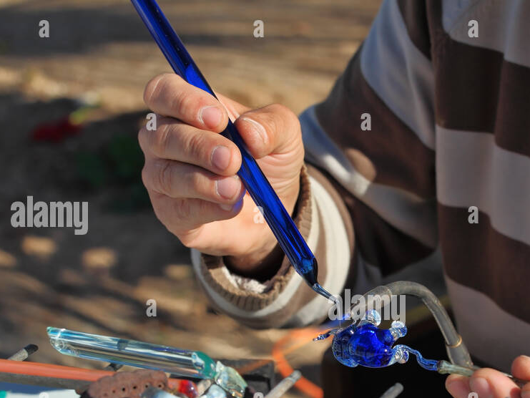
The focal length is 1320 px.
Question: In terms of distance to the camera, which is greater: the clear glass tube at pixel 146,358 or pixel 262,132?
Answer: pixel 262,132

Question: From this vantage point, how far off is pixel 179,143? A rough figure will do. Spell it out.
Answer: eighty-six centimetres

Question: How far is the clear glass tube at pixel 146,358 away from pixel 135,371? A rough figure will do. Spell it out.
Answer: one centimetre

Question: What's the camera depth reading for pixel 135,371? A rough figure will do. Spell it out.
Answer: sixty-eight centimetres

